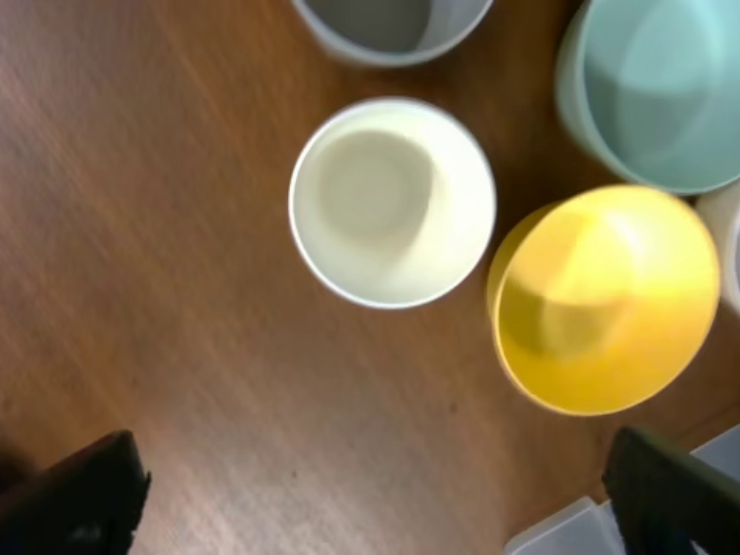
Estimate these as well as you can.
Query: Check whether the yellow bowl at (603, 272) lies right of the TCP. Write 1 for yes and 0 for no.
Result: 1
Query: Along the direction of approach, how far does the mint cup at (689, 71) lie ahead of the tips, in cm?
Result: 22.2 cm
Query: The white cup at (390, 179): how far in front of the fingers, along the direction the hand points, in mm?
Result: 175 mm
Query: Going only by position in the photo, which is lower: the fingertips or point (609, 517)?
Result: Point (609, 517)
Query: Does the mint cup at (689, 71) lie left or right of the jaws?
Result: Right
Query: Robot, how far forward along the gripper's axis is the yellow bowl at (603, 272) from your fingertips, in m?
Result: 0.191 m
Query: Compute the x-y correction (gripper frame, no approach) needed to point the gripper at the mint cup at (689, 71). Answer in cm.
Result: 16.8 cm to the right, then 5.5 cm up
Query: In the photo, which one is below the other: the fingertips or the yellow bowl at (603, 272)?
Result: The fingertips
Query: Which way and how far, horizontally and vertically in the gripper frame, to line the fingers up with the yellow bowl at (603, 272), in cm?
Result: 12.9 cm to the right, then 5.1 cm down
